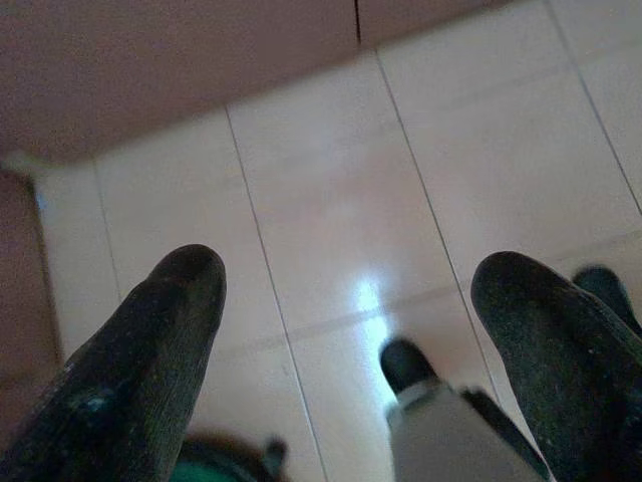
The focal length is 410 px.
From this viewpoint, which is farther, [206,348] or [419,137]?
[419,137]

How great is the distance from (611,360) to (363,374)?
611 mm

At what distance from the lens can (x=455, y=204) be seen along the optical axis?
25.50 inches

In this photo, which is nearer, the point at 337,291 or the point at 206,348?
the point at 206,348

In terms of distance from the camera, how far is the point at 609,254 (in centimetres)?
60.4

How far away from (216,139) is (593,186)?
2.079 ft

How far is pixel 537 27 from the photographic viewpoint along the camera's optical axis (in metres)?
0.658

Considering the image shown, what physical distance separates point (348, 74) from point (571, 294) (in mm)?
693

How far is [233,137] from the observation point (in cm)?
72.9

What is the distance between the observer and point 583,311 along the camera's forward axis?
0.070 metres

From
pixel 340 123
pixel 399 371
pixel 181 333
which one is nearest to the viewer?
pixel 181 333

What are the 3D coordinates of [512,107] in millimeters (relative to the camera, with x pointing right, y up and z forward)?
(307, 213, 652)

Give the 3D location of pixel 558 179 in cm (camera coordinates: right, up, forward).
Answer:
(36.9, 9.4, 62.8)

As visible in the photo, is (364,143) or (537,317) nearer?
(537,317)

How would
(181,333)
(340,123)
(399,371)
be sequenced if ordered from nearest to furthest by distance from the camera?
(181,333)
(399,371)
(340,123)

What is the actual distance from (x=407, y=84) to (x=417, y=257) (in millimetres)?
294

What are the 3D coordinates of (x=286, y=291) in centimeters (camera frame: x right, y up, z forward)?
(-6.3, -8.9, 67.7)

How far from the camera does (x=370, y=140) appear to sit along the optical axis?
0.684m

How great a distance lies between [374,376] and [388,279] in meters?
0.154

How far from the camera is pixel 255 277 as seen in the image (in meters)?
0.690

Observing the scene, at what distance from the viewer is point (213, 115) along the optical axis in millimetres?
739

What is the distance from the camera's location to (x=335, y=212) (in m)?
0.679

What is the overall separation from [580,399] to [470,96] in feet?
2.247
